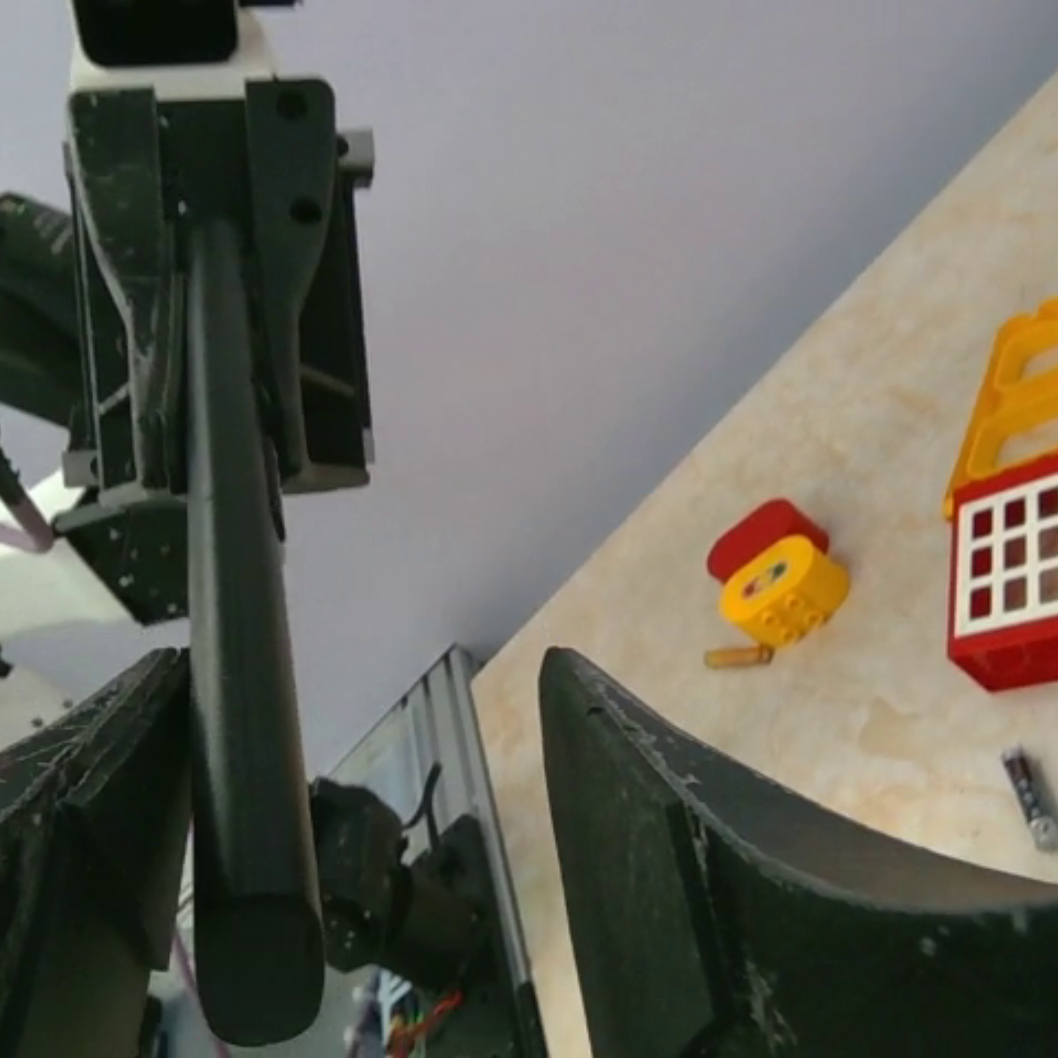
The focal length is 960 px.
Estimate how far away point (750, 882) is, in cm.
6.5
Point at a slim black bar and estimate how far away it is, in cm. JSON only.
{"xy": [256, 882], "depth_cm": 9.7}
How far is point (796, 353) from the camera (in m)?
0.692
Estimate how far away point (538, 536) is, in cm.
82.6
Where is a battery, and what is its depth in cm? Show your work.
Position in the image: (1034, 805)
Endpoints: (1009, 751), (1056, 851)
Size in the image = √((1056 − 1009)² + (851 − 751)²) = 110 px
Physical size ≈ 4.1 cm
Distance from the camera = focal length × physical size ÷ size in the image = 960 × 4.1 ÷ 110 = 35.8 cm
